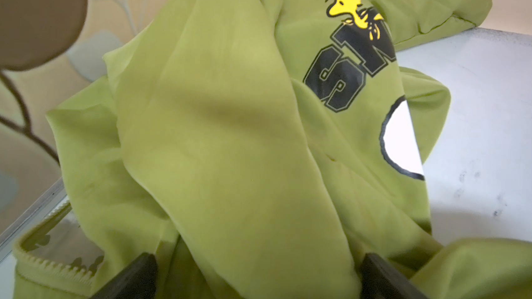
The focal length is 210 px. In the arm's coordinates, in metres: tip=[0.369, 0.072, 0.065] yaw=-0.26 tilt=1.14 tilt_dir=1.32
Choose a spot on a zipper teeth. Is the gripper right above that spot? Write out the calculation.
Zipper teeth: pixel (75, 273)
Going straight down, the gripper lands at: (260, 286)
Offset right in the picture ≈ -0.092 m
Offset up in the picture ≈ 0.001 m
Picture right, in the arm's axes = (cos(yaw), sin(yaw)) = (cos(-0.26), sin(-0.26)) = (0.966, -0.257)
Picture up, in the arm's axes = (-sin(yaw), cos(yaw)) = (0.257, 0.966)
Move = offset right × picture right + offset up × picture up = -0.092 × (0.966, -0.257) + 0.001 × (0.257, 0.966) = (-0.089, 0.025) m
Target = tip + move = (0.369, 0.072) + (-0.089, 0.025) = (0.280, 0.097) m
Length of the move = √((-0.089)² + 0.025²) = 0.092 m
Lined up (within 0.02 m)? 0.092 ≥ 0.02, so no
